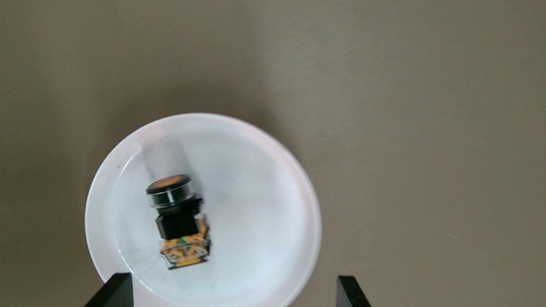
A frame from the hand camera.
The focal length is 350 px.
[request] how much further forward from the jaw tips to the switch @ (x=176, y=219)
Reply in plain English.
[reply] 0.093 metres.
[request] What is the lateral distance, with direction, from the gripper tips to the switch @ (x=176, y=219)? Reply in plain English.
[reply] 0.050 metres to the left, roughly.
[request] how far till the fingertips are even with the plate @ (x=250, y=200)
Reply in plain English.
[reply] Roughly 0.121 metres.
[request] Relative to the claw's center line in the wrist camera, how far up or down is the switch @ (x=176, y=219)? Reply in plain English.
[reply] 0.004 metres up in the wrist view.
